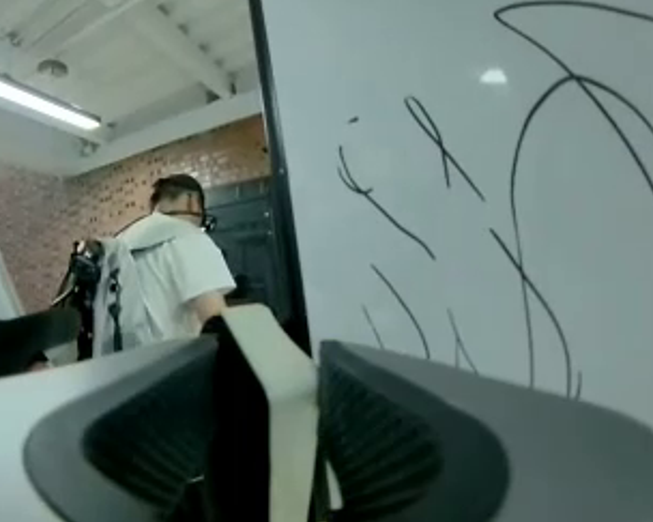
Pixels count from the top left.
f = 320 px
Of the spot at x=538, y=377 and the spot at x=132, y=54, which sits deeper in the scene?

The spot at x=132, y=54.

Depth to the spot at x=241, y=65, please.

238.0 cm.

The spot at x=364, y=460 closer than the spot at x=486, y=200? Return a boolean.

True

Depth-wise, the spot at x=486, y=331 or the spot at x=59, y=129: which comes first?

The spot at x=486, y=331.

